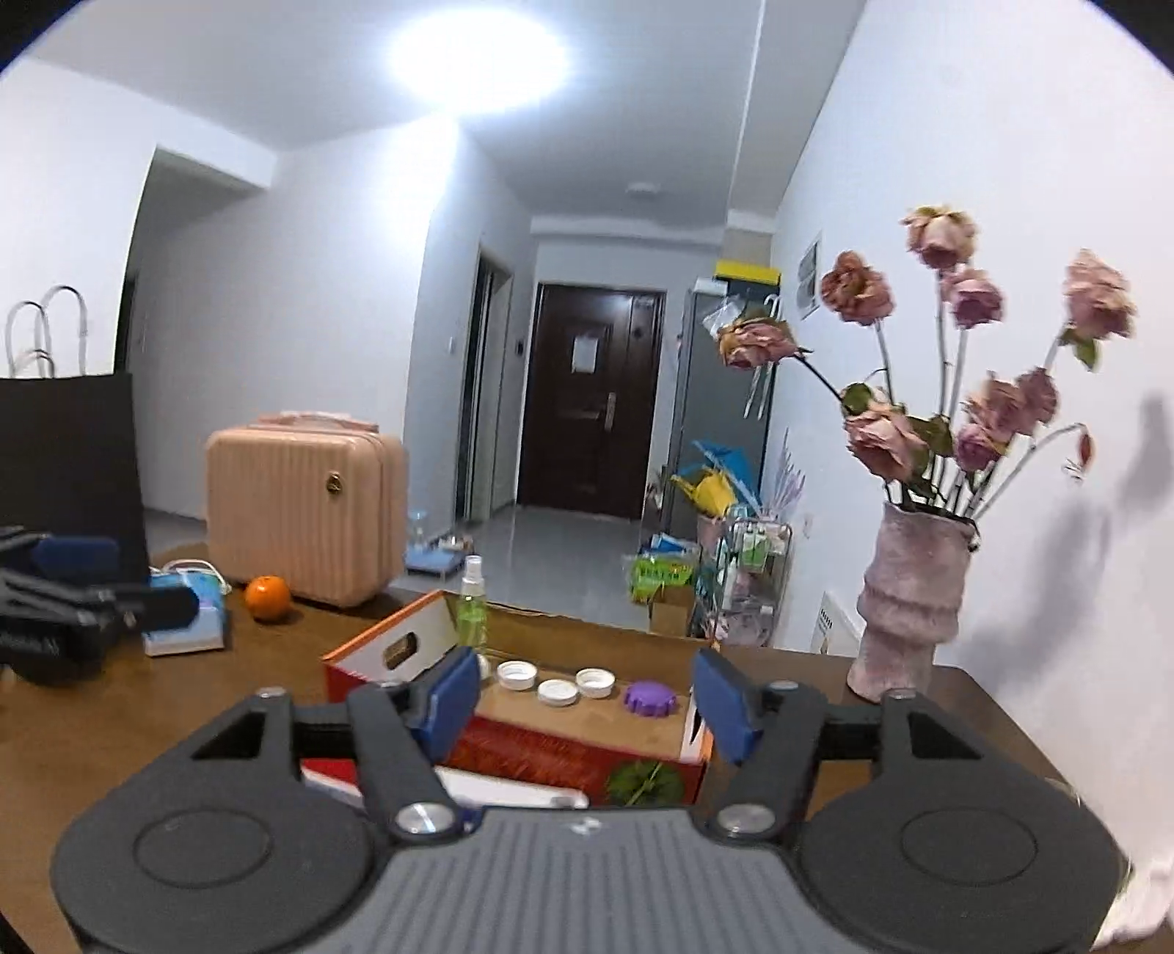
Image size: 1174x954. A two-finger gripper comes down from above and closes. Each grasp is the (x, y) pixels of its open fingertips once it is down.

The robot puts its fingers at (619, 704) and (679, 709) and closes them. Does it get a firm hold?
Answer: Yes

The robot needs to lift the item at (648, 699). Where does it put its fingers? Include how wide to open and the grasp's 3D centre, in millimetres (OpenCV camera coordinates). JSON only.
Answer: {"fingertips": [[615, 704], [682, 707]], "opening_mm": 71, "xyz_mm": [63, 187, 551]}

